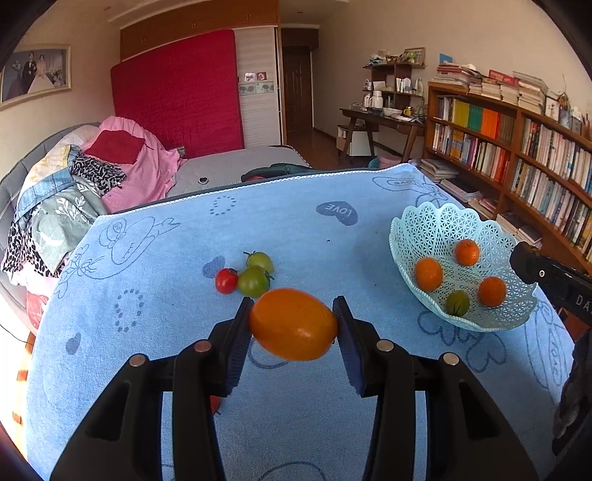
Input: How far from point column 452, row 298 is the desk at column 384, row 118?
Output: 186.6 centimeters.
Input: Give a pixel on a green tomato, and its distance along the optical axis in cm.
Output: column 457, row 302, 18.9 centimeters
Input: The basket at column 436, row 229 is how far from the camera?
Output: 28.6 centimeters.
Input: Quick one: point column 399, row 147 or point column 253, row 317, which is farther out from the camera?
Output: Point column 399, row 147.
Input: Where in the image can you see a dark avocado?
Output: The camera can't see the dark avocado from here.
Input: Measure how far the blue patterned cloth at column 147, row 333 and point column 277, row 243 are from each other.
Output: 20.5 centimeters.
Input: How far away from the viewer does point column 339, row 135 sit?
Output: 284.0 centimeters.
